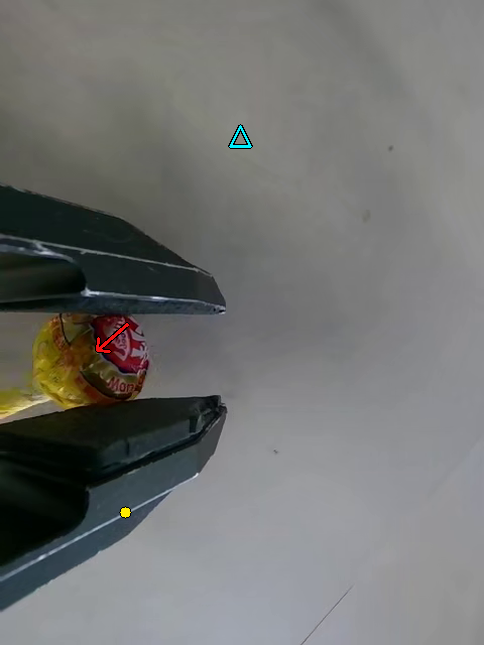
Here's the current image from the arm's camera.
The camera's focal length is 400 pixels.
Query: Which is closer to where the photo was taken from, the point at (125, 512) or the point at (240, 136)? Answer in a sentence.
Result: The point at (125, 512) is the nearer one.
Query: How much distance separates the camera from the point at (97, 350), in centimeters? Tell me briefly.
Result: Roughly 8.6 centimetres from the viewpoint.
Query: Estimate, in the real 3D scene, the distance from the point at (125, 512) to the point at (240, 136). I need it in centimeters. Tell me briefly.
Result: Somewhere around 9.2 centimetres.
